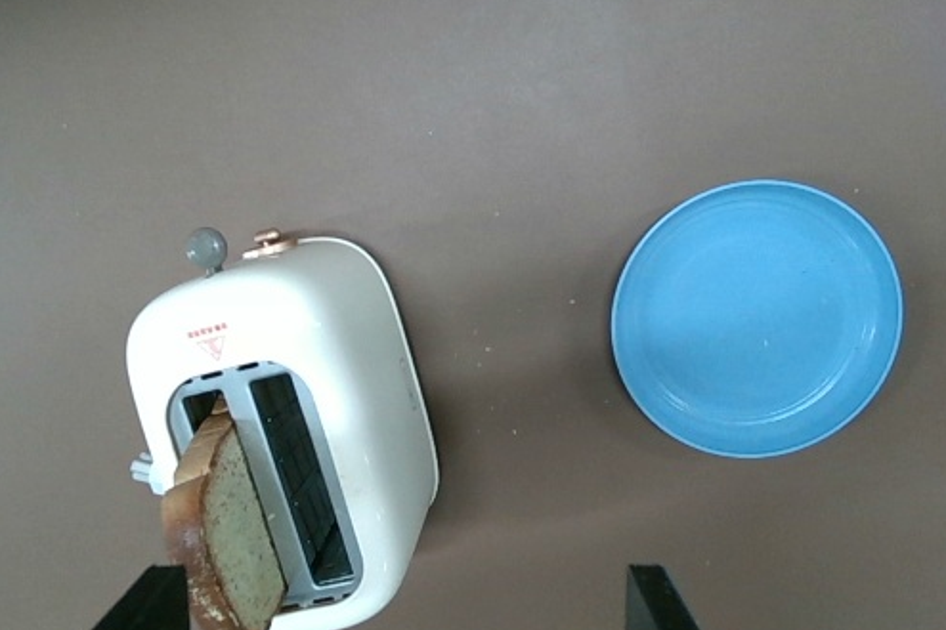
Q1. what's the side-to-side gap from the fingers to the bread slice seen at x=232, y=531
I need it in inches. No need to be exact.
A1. That's 4 inches to the left.

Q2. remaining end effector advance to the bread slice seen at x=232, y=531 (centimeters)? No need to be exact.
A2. 21 centimeters in the pointing direction.

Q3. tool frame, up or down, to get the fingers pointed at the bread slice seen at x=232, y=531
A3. The gripper should go down.

